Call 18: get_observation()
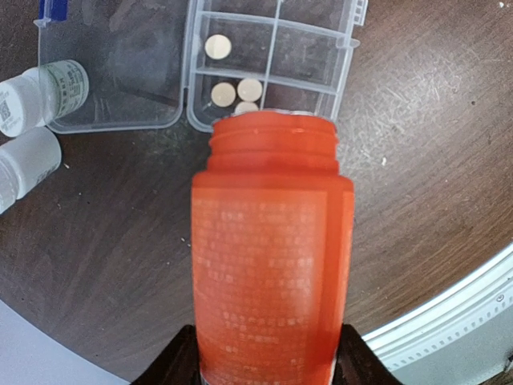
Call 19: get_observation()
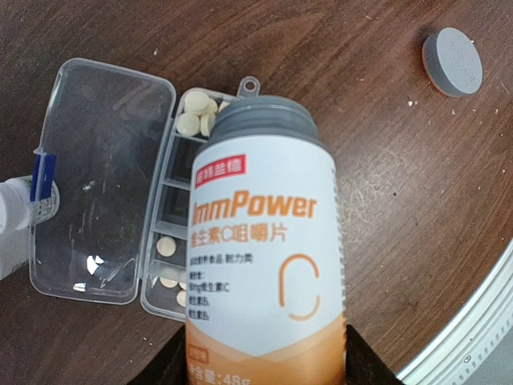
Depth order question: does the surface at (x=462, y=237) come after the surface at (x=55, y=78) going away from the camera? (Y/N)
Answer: Y.
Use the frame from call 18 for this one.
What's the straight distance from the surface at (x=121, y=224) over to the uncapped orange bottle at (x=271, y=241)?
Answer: Roughly 5.7 in.
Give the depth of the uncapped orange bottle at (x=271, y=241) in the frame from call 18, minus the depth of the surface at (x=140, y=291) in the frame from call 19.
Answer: -3.6 in.
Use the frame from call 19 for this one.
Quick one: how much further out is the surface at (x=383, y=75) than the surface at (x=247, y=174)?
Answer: Roughly 3.2 in.
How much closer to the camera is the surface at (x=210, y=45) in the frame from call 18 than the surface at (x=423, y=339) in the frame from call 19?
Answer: 3.4 in.
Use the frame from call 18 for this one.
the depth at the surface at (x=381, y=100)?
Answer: Roughly 4.7 in.
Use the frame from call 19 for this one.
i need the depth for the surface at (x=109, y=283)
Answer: Roughly 5.9 in.
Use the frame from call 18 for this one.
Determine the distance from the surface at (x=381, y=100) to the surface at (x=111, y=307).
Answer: Roughly 11.1 in.
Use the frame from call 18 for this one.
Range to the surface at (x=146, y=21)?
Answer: Roughly 4.0 in.
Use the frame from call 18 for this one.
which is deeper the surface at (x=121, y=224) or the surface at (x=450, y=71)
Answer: The surface at (x=121, y=224).
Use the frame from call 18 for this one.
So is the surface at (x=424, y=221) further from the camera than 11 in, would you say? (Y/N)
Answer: N.
